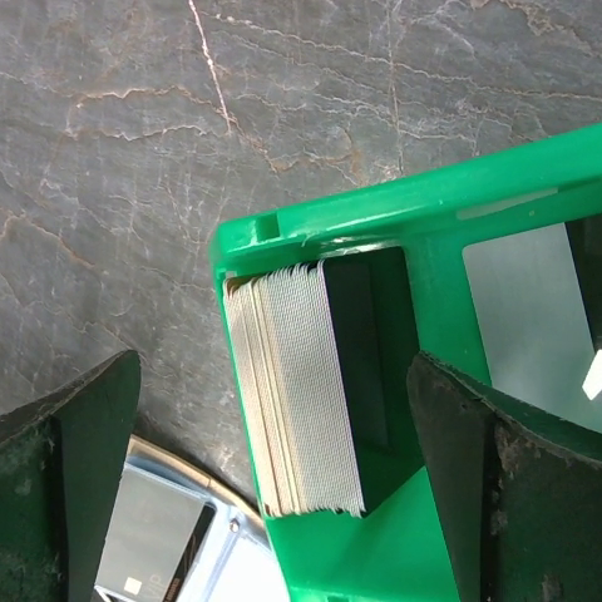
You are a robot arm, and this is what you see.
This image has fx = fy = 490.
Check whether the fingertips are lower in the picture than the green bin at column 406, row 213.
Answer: Yes
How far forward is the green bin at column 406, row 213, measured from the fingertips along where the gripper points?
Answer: ~1.2 cm
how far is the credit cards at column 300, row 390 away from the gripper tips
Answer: ~2.3 cm
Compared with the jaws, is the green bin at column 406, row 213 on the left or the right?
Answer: Right
